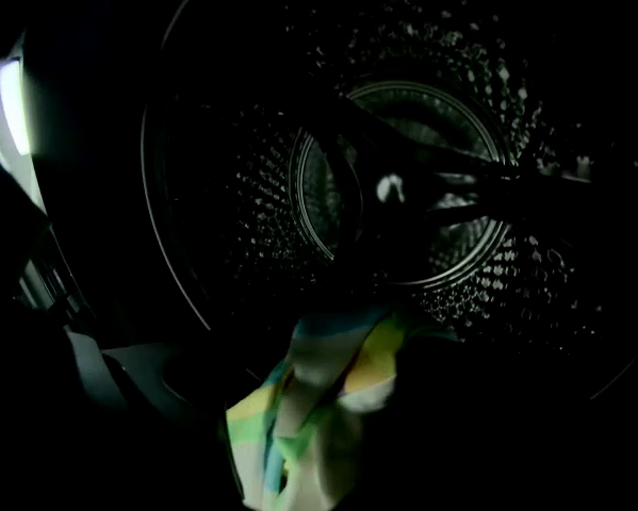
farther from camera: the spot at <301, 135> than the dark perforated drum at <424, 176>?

Yes

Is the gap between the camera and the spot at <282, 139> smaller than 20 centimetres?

No

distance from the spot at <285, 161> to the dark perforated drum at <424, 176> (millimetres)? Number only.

326

